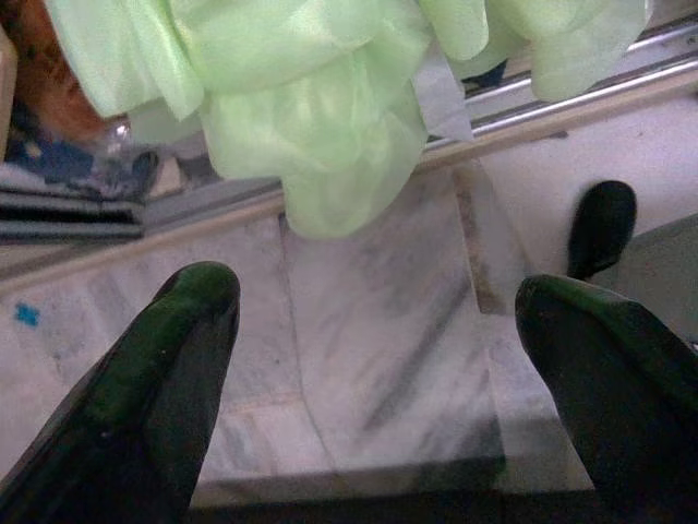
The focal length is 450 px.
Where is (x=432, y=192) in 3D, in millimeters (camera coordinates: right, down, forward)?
(115, -98, 631)

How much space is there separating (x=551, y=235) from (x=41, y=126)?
58.2cm

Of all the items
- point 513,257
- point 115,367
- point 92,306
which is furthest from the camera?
point 92,306

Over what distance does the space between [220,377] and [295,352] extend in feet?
2.133

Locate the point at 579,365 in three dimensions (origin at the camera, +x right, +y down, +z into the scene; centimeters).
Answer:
(4.1, 1.9, 8.0)

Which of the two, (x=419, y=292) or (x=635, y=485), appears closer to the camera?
(x=635, y=485)

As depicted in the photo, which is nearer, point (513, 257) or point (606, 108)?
point (606, 108)

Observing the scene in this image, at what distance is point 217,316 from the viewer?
0.275ft

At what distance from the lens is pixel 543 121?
1.715 feet

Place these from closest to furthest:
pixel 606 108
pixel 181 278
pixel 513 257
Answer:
pixel 181 278
pixel 606 108
pixel 513 257

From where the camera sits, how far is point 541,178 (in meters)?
0.591

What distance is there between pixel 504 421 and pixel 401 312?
8.62 inches

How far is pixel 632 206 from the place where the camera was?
569 mm

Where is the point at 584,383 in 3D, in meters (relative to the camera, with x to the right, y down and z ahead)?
(0.042, 0.022, 0.080)

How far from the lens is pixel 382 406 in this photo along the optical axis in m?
0.707

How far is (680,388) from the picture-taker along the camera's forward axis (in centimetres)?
6.1

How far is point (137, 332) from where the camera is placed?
0.226 feet

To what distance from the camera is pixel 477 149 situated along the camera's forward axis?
0.547 meters

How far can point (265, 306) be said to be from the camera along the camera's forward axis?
72.7cm

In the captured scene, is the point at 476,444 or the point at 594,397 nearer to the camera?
the point at 594,397

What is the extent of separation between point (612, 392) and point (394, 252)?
588 mm

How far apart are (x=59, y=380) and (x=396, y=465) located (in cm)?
67.8
